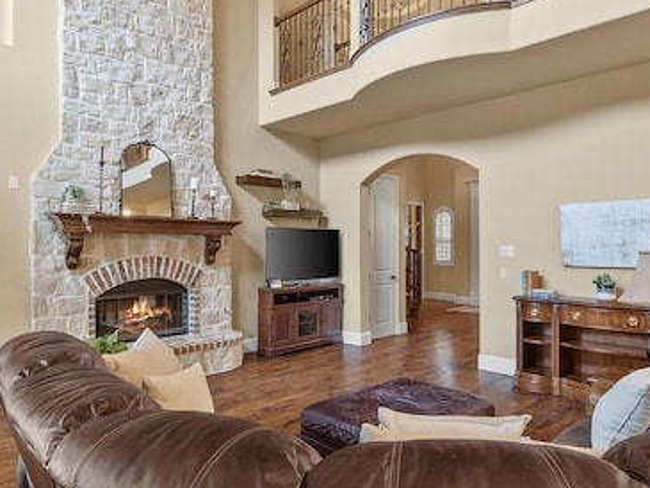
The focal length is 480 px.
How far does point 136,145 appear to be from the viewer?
506 centimetres

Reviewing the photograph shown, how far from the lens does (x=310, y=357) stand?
576 centimetres

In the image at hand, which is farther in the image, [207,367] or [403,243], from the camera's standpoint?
[403,243]

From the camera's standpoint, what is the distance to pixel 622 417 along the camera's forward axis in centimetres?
175

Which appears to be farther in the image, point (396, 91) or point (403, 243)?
point (403, 243)

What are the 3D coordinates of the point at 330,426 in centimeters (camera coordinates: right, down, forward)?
(4, 97, 252)

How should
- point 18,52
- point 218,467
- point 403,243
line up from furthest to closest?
point 403,243 > point 18,52 > point 218,467

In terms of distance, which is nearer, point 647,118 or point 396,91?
point 647,118

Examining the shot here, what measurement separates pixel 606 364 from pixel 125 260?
15.5ft

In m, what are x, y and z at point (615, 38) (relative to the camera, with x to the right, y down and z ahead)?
(2.20, -1.55, 3.49)

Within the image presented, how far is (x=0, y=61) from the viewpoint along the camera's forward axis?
4380 millimetres

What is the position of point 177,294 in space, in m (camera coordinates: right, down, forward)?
(-1.67, 0.58, 5.55)

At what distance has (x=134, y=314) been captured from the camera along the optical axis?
17.1 ft

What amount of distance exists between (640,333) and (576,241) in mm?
990

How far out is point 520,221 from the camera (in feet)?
15.9

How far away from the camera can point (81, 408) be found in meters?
1.16

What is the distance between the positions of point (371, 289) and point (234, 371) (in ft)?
7.95

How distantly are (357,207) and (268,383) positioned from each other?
280cm

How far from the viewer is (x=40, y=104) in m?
4.56

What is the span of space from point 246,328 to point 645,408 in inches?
193

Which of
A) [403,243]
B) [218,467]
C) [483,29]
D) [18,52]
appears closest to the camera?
[218,467]

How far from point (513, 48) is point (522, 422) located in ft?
10.5

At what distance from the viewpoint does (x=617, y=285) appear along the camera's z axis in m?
4.13
